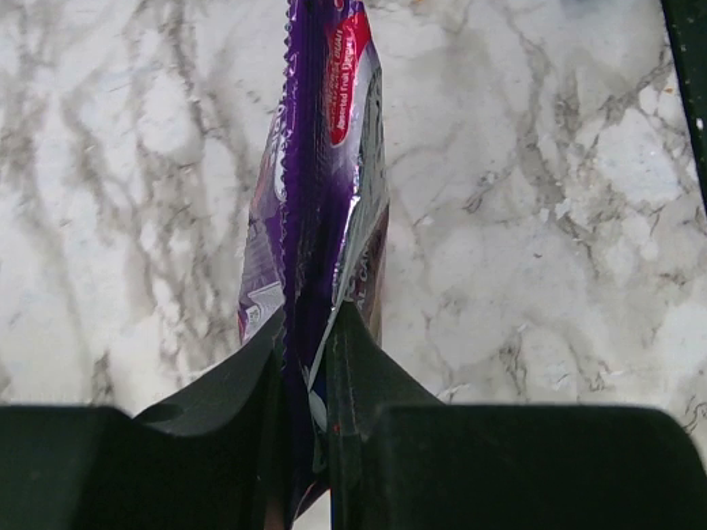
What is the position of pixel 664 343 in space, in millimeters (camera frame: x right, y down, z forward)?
(166, 42, 288)

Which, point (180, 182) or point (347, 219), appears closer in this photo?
point (347, 219)

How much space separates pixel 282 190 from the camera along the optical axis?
0.108 metres

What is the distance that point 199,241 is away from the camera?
359mm

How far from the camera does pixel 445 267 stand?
1.049 feet

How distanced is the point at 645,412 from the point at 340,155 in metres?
0.091

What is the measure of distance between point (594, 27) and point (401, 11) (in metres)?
0.122

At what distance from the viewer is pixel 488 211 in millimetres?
319

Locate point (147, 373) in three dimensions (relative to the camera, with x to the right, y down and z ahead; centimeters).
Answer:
(-13.6, 7.1, 35.2)

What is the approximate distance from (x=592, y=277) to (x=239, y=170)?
23.1 cm

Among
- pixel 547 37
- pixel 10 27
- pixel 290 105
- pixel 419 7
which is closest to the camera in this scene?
pixel 290 105

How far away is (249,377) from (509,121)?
0.925ft

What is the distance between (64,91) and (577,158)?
0.379m

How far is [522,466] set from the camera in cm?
3.2

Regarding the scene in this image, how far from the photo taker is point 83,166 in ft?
1.283

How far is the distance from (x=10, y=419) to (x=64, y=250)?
1.306ft

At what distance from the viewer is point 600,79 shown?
317 mm

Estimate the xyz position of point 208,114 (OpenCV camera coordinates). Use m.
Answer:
(-0.103, -0.107, 0.374)

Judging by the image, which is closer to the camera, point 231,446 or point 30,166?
point 231,446

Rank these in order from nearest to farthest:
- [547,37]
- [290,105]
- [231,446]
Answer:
1. [231,446]
2. [290,105]
3. [547,37]

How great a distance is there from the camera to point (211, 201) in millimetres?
362

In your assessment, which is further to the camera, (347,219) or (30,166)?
(30,166)

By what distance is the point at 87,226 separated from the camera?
38.2 centimetres
